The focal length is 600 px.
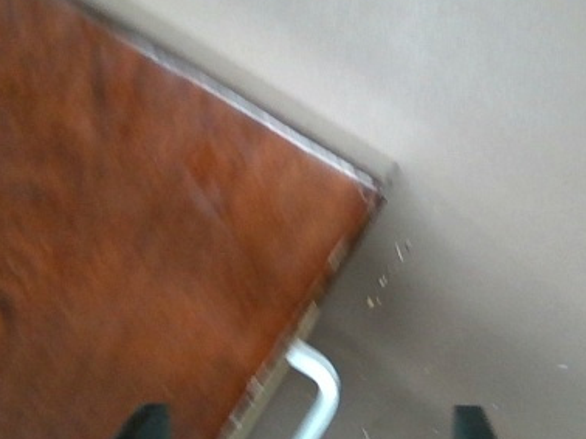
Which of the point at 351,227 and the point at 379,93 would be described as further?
the point at 379,93

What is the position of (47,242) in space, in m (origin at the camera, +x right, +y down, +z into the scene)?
(-0.092, 0.009, 0.237)

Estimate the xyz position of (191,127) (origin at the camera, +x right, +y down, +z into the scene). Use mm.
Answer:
(-36, -33, 221)

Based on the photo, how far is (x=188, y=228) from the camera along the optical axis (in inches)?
8.90

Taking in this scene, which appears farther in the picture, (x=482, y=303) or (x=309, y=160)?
(x=482, y=303)

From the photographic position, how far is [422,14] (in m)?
0.398

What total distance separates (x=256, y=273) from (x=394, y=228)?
214 mm

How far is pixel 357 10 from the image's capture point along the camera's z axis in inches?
15.98

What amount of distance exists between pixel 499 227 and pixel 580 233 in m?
0.055

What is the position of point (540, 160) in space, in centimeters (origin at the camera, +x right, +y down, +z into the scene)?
(16.9, -4.0, 39.6)

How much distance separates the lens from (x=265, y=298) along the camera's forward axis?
0.224 m

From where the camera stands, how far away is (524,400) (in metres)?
0.419

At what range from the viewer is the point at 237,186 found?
221mm

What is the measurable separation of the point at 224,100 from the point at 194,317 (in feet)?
0.267

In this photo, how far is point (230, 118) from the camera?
218mm

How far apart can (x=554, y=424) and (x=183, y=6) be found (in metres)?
0.397

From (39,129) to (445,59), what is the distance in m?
0.270

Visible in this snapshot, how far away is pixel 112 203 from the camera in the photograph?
0.230 m

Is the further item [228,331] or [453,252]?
[453,252]

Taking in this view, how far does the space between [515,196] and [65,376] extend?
0.299 meters

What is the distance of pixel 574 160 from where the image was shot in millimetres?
392
